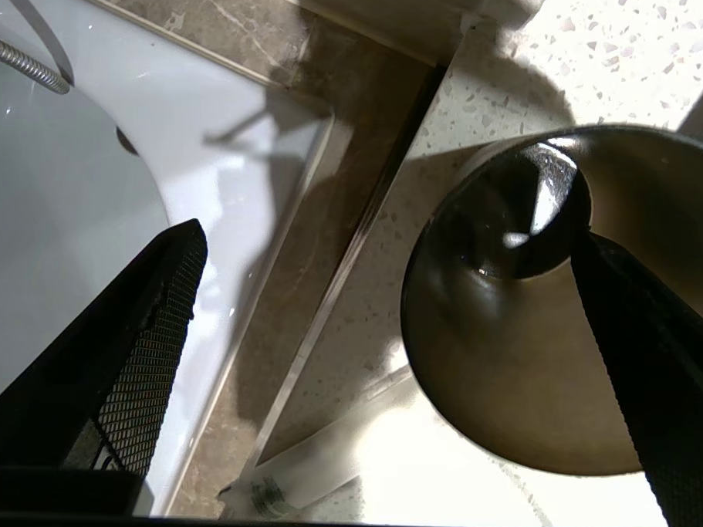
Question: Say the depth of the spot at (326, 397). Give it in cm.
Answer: 24.6cm, roughly.

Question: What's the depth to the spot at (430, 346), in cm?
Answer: Looks like 12.6cm.

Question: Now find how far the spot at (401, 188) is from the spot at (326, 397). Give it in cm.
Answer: About 10.9cm, straight-line.

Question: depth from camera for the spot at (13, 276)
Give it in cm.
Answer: It's about 97.0cm away.

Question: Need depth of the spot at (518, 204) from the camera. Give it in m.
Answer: Close to 0.205m.

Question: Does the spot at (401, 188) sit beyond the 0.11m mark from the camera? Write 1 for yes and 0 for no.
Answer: 1

